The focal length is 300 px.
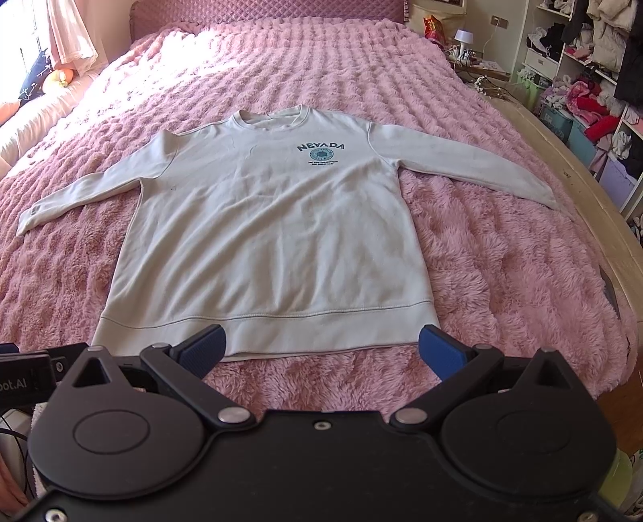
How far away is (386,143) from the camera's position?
56.3 centimetres

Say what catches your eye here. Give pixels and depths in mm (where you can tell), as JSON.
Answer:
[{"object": "chest", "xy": [265, 224], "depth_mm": 394}, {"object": "fluffy pink ribbed blanket", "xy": [502, 281], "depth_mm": 349}, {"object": "hem band", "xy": [281, 333]}]

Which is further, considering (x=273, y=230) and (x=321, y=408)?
(x=273, y=230)

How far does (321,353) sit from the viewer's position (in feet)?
0.958

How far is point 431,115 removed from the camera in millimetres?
720

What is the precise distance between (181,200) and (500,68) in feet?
5.810

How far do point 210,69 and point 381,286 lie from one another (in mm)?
1270

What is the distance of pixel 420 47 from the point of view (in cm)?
122.8

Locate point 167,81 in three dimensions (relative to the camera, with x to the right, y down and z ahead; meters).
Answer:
(-0.684, -0.787, 1.009)

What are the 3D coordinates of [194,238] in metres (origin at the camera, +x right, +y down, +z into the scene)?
(-0.175, -0.030, 0.381)

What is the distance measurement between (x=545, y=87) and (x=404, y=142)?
2.197 meters

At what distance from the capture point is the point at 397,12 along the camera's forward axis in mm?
1449

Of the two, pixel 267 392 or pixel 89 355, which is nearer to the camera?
pixel 89 355

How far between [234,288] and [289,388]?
0.427 feet

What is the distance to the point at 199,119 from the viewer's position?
2.309 feet

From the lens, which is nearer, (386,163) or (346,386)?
(346,386)

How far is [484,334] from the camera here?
0.294m

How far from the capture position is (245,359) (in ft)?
0.945
